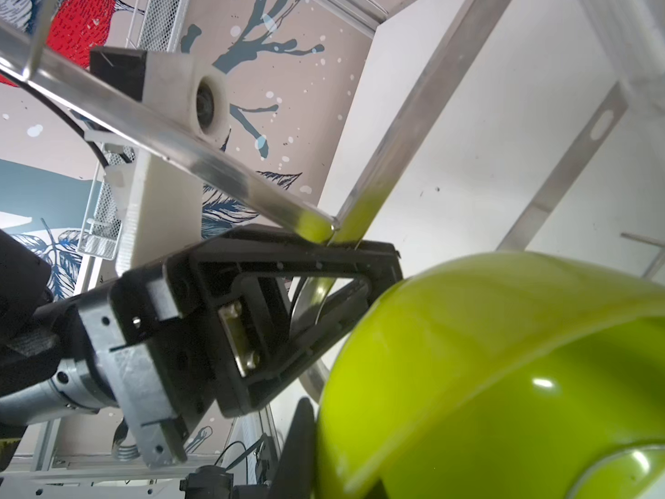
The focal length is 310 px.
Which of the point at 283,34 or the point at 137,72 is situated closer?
the point at 137,72

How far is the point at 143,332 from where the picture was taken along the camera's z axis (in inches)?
4.24

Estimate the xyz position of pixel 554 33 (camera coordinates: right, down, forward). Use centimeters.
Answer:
(18.4, -16.8, 25.2)

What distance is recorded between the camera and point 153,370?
0.103 m

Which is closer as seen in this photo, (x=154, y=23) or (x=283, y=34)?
(x=154, y=23)

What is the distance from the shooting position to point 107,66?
113mm

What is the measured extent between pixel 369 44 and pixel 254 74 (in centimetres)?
25.1

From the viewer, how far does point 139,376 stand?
0.341ft

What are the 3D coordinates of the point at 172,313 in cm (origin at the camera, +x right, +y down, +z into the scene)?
(-5.6, 2.1, 10.8)

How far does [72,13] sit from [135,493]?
0.658 m

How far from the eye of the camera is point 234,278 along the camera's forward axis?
0.119m

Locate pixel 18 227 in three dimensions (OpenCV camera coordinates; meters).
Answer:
(-0.548, -0.037, 0.527)

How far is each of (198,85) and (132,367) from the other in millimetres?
104

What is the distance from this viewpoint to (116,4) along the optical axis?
1.576ft

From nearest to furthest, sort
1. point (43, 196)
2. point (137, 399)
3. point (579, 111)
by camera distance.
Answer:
point (137, 399)
point (579, 111)
point (43, 196)

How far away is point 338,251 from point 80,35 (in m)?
0.629

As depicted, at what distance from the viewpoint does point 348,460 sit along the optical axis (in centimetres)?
6.3

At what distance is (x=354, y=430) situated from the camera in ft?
0.210

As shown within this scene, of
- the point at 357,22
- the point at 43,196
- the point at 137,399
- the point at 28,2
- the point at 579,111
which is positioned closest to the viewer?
the point at 137,399

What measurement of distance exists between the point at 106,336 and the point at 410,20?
0.549 m

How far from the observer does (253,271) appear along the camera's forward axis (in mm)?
121

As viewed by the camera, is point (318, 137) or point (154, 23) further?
point (318, 137)

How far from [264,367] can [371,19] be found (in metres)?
0.673
